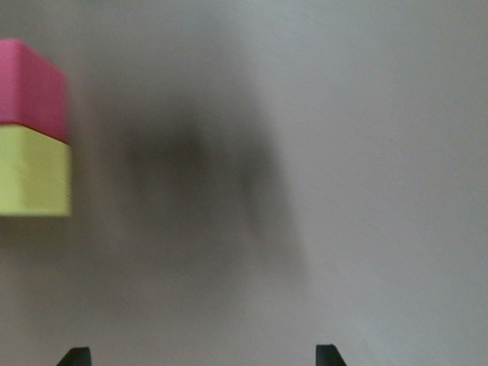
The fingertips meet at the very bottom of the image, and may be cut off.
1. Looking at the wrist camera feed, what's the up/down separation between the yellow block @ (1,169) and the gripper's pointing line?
up 3.1 inches
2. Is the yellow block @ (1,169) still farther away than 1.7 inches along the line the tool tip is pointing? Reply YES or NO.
YES
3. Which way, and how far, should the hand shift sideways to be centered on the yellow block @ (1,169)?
left 5.7 inches
